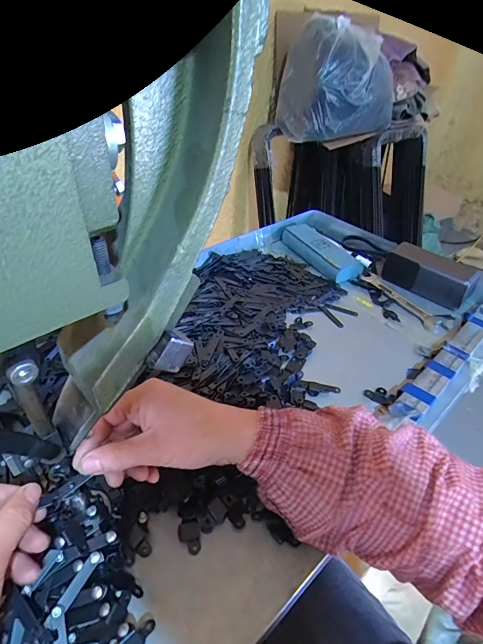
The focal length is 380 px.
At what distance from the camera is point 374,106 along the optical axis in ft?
3.950

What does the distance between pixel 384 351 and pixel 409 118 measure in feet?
4.002

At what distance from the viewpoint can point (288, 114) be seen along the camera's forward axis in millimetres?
1263

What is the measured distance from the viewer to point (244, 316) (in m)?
0.519

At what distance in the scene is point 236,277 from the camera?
0.591 m

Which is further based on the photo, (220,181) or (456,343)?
(456,343)

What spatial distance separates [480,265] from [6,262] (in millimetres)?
2562

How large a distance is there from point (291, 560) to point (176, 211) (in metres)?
0.281

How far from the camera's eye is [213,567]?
304mm

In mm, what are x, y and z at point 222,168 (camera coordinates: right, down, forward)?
(-9, -72, 180)

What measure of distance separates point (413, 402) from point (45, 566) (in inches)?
14.40

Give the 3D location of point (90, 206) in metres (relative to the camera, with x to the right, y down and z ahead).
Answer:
(-0.059, -0.045, 0.149)

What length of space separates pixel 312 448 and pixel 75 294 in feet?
0.667

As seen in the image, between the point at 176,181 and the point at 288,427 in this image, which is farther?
the point at 288,427

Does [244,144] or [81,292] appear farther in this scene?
[244,144]

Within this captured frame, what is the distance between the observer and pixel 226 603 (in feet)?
0.936

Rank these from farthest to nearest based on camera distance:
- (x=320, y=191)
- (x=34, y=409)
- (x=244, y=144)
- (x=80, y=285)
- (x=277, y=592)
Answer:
(x=320, y=191) > (x=244, y=144) > (x=277, y=592) > (x=34, y=409) > (x=80, y=285)

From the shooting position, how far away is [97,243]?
0.168 meters

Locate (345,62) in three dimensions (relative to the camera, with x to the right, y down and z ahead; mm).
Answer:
(304, -758, 1115)

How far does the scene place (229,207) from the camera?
5.143ft

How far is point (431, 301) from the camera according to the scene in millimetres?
584

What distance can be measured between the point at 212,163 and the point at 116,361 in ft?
0.368

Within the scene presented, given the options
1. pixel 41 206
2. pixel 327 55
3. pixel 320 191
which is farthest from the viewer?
pixel 320 191
